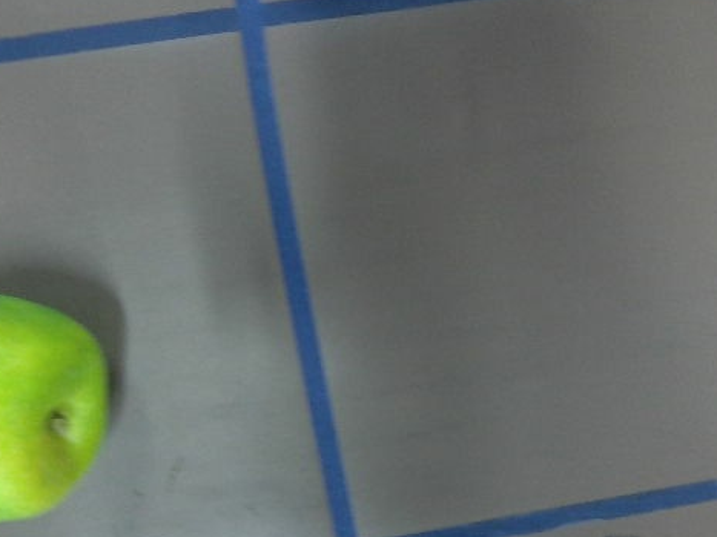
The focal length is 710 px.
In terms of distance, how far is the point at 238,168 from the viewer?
0.305m

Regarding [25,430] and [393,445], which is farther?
[393,445]

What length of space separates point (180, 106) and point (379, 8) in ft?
0.309

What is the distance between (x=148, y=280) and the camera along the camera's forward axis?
30.3 centimetres

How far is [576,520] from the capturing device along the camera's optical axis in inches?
12.97

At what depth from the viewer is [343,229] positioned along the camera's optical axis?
311mm

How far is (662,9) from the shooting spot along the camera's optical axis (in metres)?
0.323

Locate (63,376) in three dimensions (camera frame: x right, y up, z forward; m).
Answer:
(-0.103, -0.038, 0.243)

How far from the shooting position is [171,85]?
30.0 centimetres

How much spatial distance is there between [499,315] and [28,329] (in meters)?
0.195

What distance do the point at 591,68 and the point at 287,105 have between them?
5.26 inches

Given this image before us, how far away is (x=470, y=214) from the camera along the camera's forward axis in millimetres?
317

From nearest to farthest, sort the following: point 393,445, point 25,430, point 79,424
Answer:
point 25,430
point 79,424
point 393,445

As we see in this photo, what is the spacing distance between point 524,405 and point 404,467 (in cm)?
6.1

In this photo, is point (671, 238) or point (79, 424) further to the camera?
point (671, 238)

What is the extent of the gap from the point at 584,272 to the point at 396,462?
12.0cm

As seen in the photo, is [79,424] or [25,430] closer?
[25,430]

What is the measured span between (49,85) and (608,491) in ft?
1.001

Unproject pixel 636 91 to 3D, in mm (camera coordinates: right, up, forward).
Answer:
(122, 78, 323)

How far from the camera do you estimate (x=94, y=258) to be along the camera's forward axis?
0.300 metres

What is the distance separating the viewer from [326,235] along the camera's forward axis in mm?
310

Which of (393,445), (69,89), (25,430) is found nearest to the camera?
(25,430)

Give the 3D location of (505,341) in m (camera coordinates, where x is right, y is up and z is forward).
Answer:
(0.066, -0.033, 0.322)
